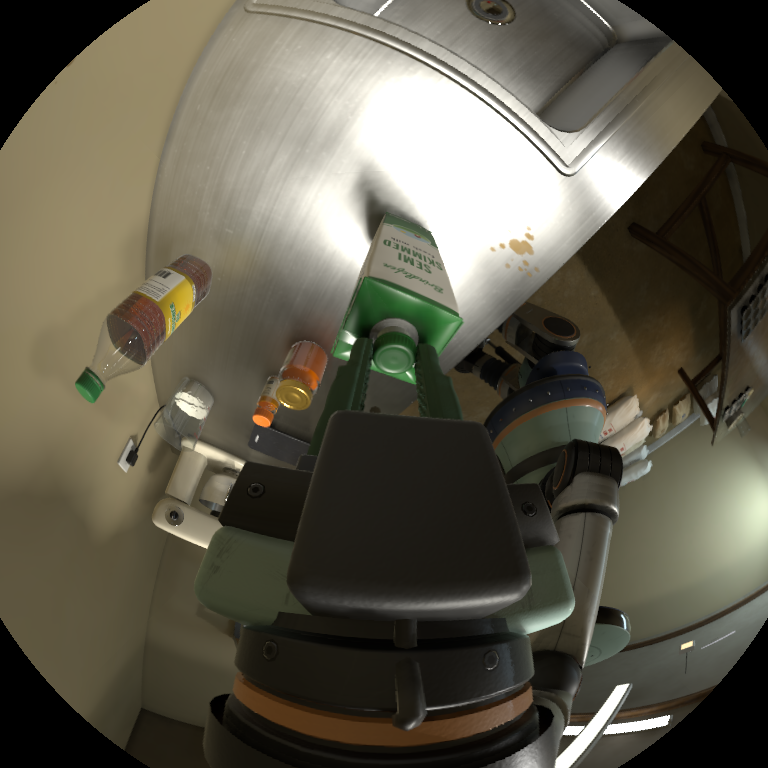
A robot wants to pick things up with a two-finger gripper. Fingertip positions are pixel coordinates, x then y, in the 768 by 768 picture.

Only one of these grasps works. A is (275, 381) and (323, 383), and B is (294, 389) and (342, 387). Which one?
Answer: A

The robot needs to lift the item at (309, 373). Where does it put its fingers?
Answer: [[275, 381], [324, 385]]

